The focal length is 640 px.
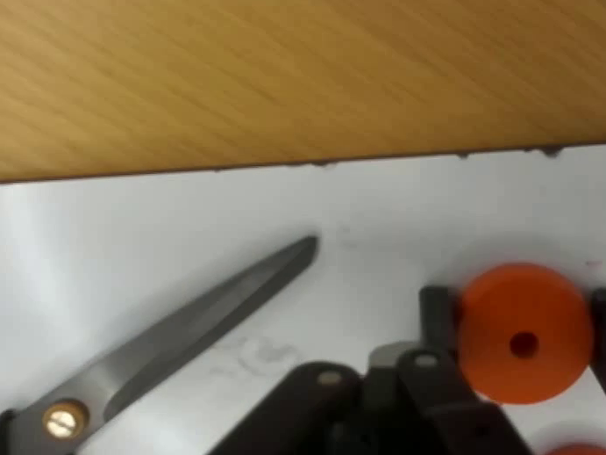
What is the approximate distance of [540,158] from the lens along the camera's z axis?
0.152 metres

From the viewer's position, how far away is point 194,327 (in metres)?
0.171

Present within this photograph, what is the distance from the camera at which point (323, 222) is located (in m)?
0.165

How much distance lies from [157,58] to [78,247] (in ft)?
0.171

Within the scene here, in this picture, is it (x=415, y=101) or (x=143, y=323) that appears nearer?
(x=415, y=101)

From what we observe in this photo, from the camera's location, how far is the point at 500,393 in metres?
0.158

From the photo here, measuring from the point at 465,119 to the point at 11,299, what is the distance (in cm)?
12.7

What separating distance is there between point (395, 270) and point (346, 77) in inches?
1.98

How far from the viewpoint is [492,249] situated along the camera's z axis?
0.524 ft

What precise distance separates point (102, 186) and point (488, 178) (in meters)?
0.096

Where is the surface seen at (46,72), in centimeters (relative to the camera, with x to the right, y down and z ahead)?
(-6.2, -3.8, 17.1)

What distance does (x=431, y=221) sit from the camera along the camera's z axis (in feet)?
0.526

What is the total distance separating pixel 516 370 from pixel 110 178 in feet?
0.370

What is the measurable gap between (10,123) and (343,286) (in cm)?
9.3

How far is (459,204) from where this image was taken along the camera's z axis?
15.8 centimetres

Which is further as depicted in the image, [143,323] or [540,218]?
[143,323]

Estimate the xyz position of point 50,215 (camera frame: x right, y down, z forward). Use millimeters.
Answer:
(-63, -3, 175)

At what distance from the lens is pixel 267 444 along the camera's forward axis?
0.101 m

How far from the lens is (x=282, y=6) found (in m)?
0.158

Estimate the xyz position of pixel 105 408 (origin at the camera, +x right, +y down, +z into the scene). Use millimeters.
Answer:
(-51, 48, 180)
